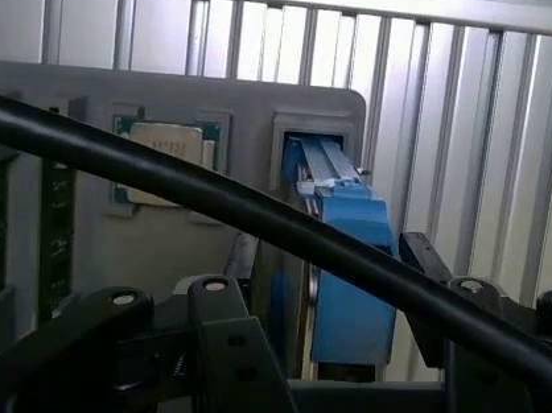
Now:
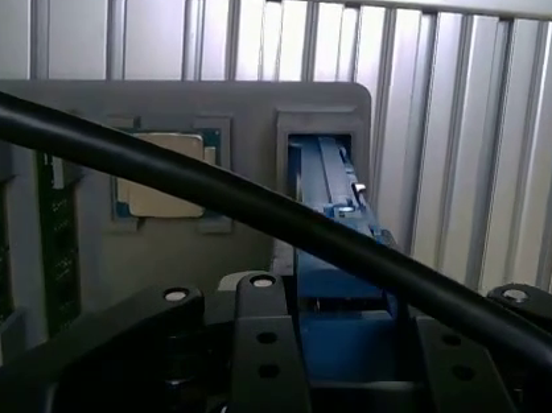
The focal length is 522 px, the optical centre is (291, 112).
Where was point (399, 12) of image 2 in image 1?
[394, 21]
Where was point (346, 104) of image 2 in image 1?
[340, 109]
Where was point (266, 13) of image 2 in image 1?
[267, 18]
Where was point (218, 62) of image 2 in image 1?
[220, 61]
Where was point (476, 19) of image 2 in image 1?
[467, 30]
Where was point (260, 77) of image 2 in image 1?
[260, 77]
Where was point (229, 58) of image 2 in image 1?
[230, 58]
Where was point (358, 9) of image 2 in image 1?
[355, 18]
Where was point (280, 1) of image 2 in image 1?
[281, 8]
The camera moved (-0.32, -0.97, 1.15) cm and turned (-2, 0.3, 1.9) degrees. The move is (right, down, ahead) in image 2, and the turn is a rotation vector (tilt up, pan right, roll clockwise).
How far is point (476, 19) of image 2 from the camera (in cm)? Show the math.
Match in image 1: (467, 30)
Lens distortion: small
Corrected for the turn = (467, 30) rotated by (2, -0.3, -1.9) degrees = (462, 6)
Shift in x = 462 - 476 = -14 px
Pixels from centre = 462 - 291 = 171 px
Depth = (focal length * move right - pixels from centre * move ahead) / shift = (522 * (-0.32) - 171 * 1.15) / (-14) = (-167.04 - 196.65) / (-14) = -363.69 / (-14) = 26.0 cm
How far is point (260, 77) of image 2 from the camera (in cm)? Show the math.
Match in image 1: (260, 77)
Lens distortion: small
Corrected for the turn = (260, 77) rotated by (2, -0.3, -1.9) degrees = (256, 60)
Shift in y = 60 - 77 = -17 px
Pixels from centre = 60 - 112 = -52 px
Depth = (focal length * move down - pixels from centre * move ahead) / shift = (522 * (-0.97) - (-52) * 1.15) / (-17) = (-506.34 - (-59.8)) / (-17) = -446.54 / (-17) = 26.3 cm
